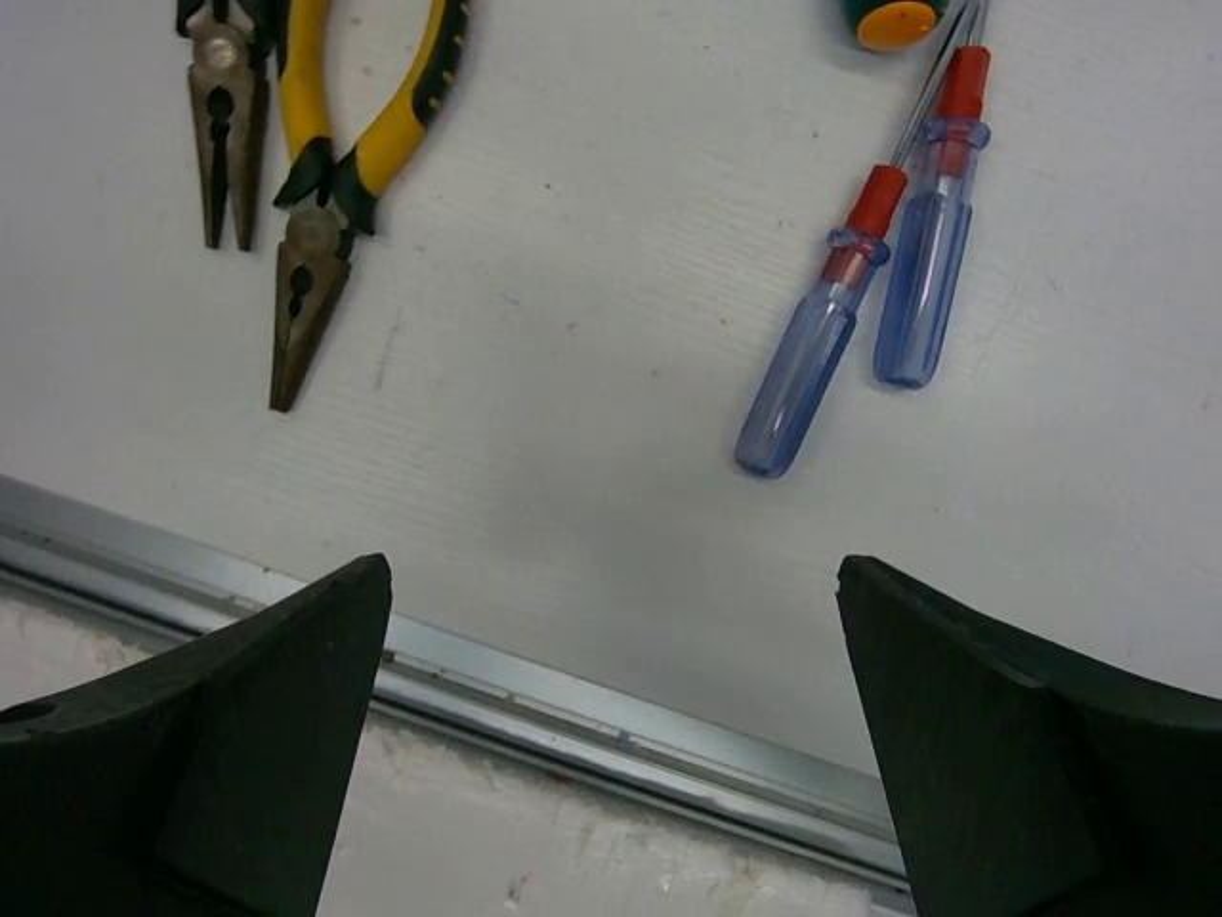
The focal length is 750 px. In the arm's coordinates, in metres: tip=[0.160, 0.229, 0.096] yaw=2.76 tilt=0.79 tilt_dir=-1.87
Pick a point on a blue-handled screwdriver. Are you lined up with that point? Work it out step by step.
Blue-handled screwdriver: pixel (936, 224)
Spot straight below the gripper: (638, 516)
Gap right in the picture ~ 0.092 m
Gap up in the picture ~ 0.091 m
Picture right, in the arm's axes = (cos(yaw), sin(yaw)) = (cos(2.76), sin(2.76)) = (-0.928, 0.372)
Picture up, in the arm's axes = (-sin(yaw), cos(yaw)) = (-0.372, -0.928)
Move = gap right * picture right + gap up * picture up = 0.092 * (-0.928, 0.372) + 0.091 * (-0.372, -0.928) = (-0.119, -0.050) m
Target = tip + move = (0.160, 0.229) + (-0.119, -0.050) = (0.041, 0.179) m
Distance to move = sqrt((-0.119)**2 + (-0.050)**2) = 0.129 m
Lined up (within 0.02 m)? 0.129 >= 0.02, so no
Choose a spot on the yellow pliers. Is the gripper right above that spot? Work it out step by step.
Yellow pliers: pixel (340, 190)
Spot straight below the gripper: (638, 516)
Gap right in the picture ~ -0.092 m
Gap up in the picture ~ 0.105 m
Picture right, in the arm's axes = (cos(yaw), sin(yaw)) = (cos(2.76), sin(2.76)) = (-0.928, 0.372)
Picture up, in the arm's axes = (-sin(yaw), cos(yaw)) = (-0.372, -0.928)
Move = gap right * picture right + gap up * picture up = -0.092 * (-0.928, 0.372) + 0.105 * (-0.372, -0.928) = (0.046, -0.132) m
Target = tip + move = (0.160, 0.229) + (0.046, -0.132) = (0.206, 0.097) m
Distance to move = sqrt(0.046**2 + (-0.132)**2) = 0.140 m
Lined up (within 0.02 m)? 0.140 >= 0.02, so no
